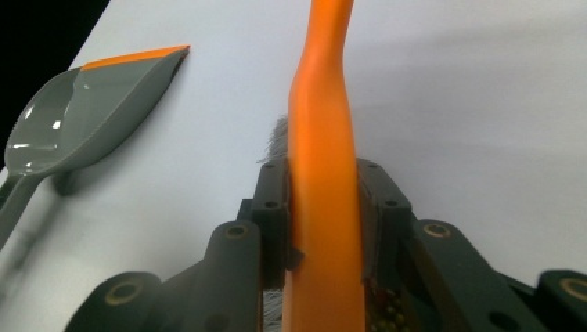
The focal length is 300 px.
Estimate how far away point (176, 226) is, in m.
0.191
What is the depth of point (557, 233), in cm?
10.6
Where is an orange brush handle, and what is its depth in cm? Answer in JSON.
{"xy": [324, 295], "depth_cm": 7.5}
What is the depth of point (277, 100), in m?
0.194
